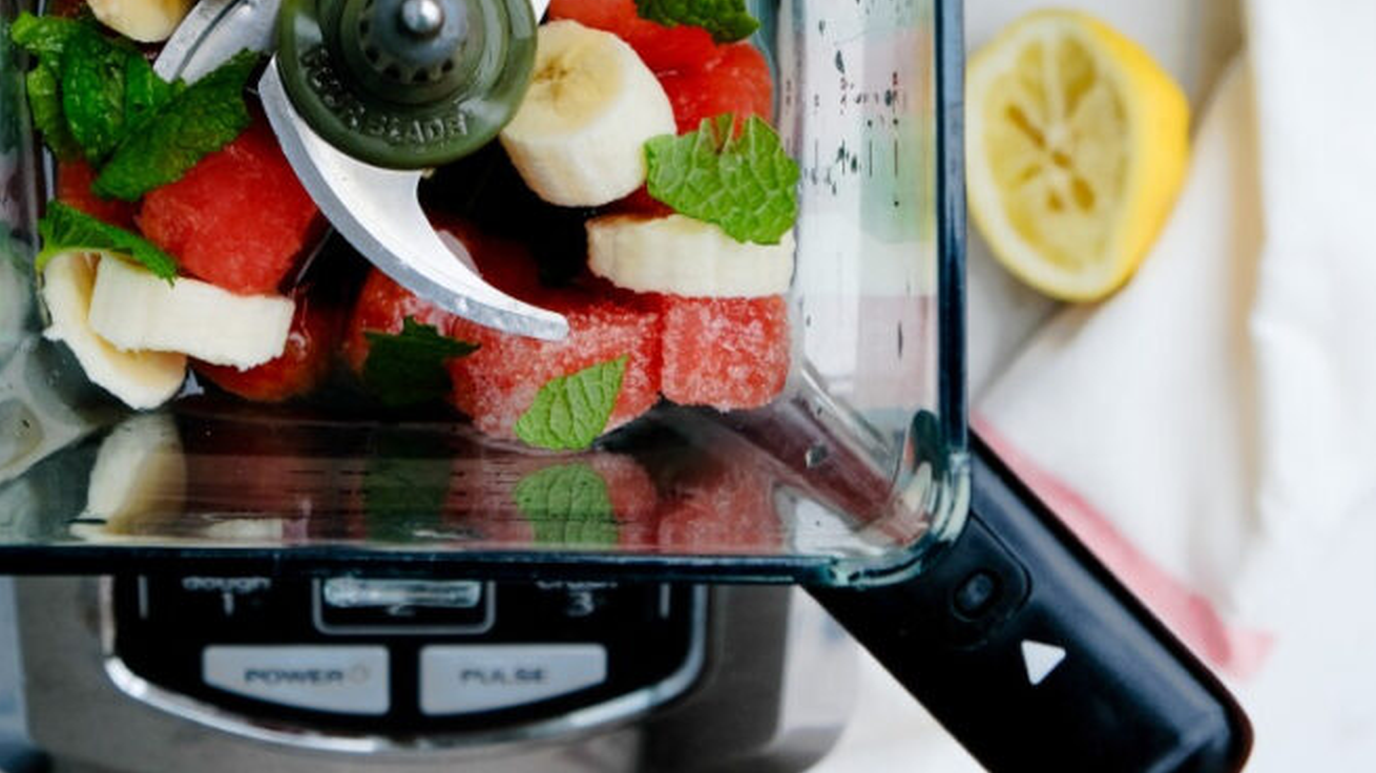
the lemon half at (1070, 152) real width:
6.0 centimetres.
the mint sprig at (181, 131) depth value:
45.8 centimetres.
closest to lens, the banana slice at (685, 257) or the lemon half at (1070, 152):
The banana slice.
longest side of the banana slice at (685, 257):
3.6 centimetres.
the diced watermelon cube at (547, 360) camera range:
46.0 centimetres.
